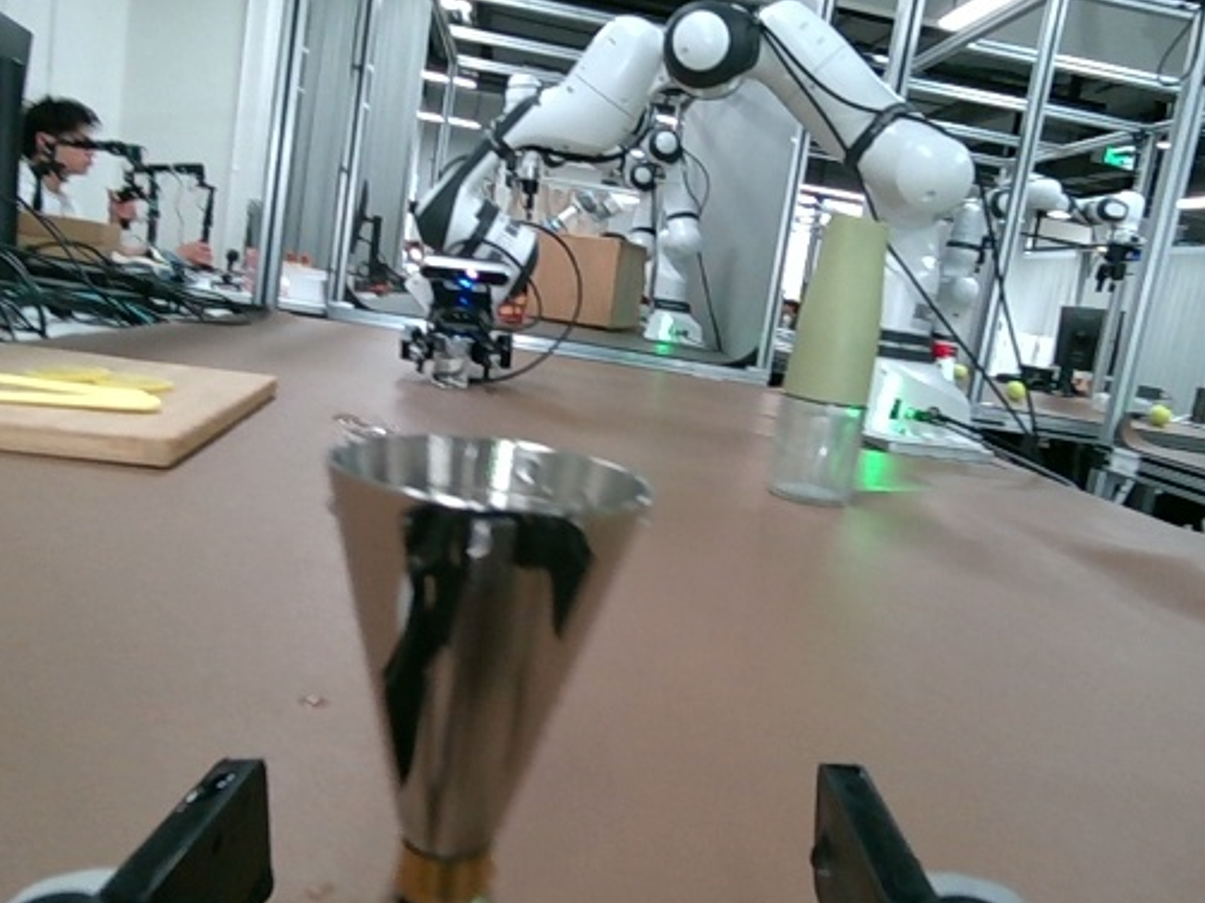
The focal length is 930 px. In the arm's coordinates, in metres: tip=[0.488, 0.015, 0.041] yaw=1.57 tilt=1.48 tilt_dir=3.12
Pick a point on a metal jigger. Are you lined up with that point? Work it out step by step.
Metal jigger: at (487, 544)
Where the gripper would land if lowered straight down: (546, 780)
Error right in the image ≈ -0.011 m
Error up in the image ≈ -0.044 m, ignoring height (the point only appears above the landing spot because of the viewpoint)
Image right, in the arm's axes = (cos(yaw), sin(yaw)) = (cos(1.57), sin(1.57)) = (0.001, 1.000)
Image up, in the arm's axes = (-sin(yaw), cos(yaw)) = (-1.000, 0.001)
Move = error right * image right + error up * image up = -0.011 * (0.001, 1.000) + (-0.044) * (-1.000, 0.001) = (0.044, -0.011) m
New position = tip + move = (0.488, 0.015) + (0.044, -0.011) = (0.532, 0.004) m
Distance to move = sqrt(0.044^2 + (-0.011)^2) = 0.045 m
Lined up (within 0.02 m)? 0.045 >= 0.02, so no
